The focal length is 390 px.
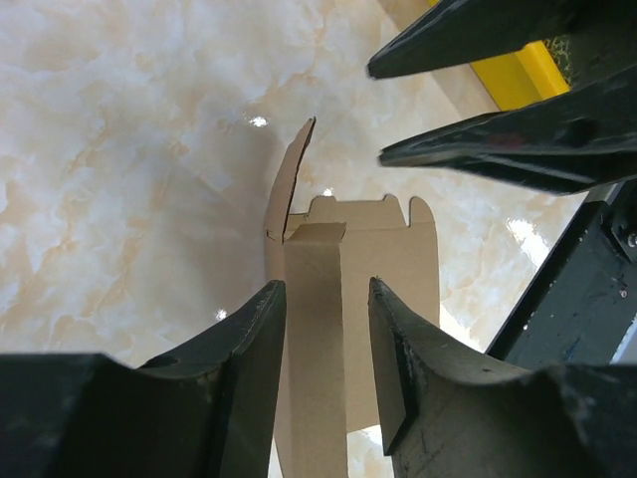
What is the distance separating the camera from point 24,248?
19.0 centimetres

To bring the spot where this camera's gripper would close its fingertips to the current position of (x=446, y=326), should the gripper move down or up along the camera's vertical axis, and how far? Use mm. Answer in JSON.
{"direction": "down", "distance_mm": 48}

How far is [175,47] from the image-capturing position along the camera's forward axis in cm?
21.3

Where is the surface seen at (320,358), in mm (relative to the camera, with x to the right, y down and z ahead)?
(-1, 48, 157)

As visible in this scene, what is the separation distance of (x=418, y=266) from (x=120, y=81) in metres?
0.222

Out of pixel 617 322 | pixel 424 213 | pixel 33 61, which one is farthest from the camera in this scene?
pixel 617 322

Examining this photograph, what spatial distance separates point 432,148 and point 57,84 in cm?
18.6

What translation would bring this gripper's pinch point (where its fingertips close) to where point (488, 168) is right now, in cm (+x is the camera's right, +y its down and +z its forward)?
(6.7, -4.8, 1.0)

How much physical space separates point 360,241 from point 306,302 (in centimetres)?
11.7

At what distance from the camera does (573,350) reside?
35.6cm

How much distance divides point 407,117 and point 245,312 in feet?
0.709

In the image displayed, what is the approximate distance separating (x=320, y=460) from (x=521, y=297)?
0.828 feet

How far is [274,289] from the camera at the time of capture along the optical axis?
0.430ft

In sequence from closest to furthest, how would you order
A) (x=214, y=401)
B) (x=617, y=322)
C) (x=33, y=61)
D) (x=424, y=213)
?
(x=214, y=401), (x=33, y=61), (x=424, y=213), (x=617, y=322)

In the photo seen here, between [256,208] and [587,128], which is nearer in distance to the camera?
[587,128]

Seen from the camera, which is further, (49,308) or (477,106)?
(477,106)

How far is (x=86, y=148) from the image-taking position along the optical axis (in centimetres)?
19.9

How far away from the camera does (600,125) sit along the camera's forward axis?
0.309 ft

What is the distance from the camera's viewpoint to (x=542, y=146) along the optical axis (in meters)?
0.109

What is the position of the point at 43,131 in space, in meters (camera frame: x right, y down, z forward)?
(-0.139, -0.054, 0.191)

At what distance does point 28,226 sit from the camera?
7.50 inches

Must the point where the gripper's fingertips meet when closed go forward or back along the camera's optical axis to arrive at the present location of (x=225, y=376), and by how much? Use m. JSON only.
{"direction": "back", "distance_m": 0.083}

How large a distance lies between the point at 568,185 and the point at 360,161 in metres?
0.137

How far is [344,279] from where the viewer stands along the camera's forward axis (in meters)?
0.265

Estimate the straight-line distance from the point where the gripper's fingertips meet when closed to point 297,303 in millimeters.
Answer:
16

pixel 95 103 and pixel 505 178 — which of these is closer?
pixel 505 178

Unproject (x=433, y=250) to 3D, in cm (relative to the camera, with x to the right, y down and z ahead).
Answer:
(8.3, 0.8, 29.2)
